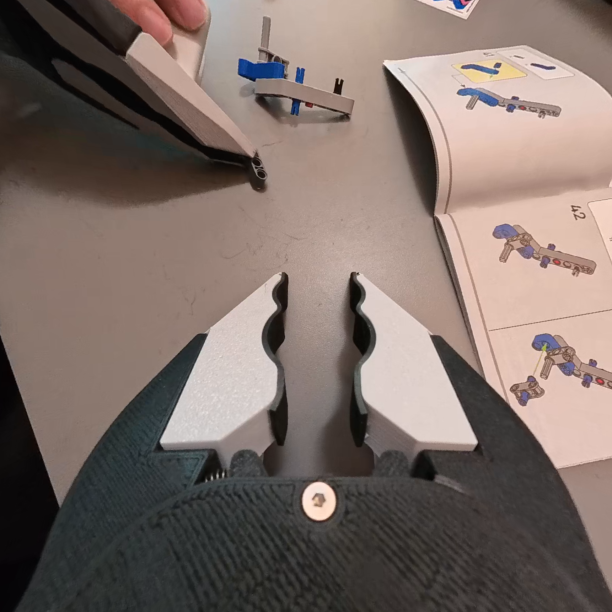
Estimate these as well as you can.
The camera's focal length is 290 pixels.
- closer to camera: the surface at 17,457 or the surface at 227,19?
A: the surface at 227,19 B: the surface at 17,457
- B: the surface at 17,457
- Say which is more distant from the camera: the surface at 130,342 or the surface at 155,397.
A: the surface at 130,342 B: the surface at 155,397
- A: the surface at 130,342
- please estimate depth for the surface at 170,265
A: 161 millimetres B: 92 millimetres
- A: 161 millimetres
